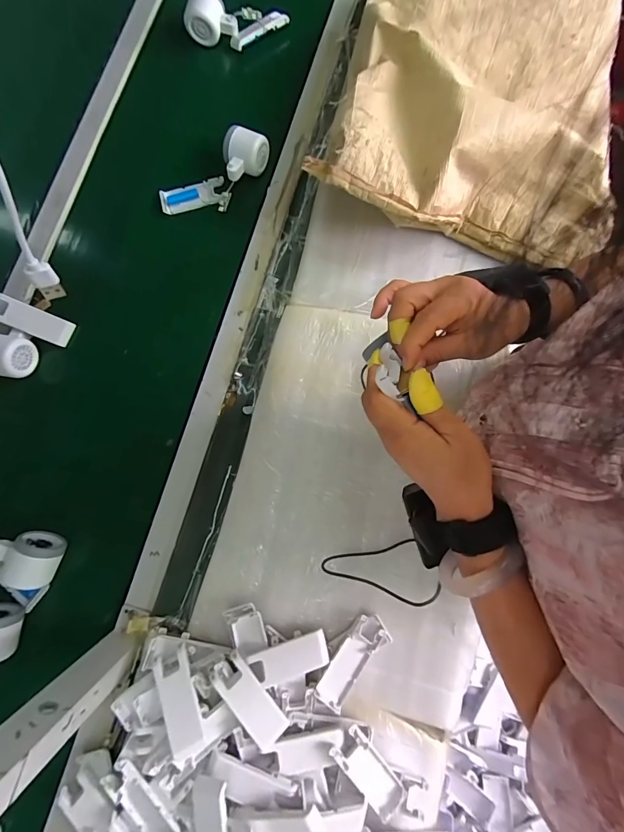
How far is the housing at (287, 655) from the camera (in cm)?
46.1
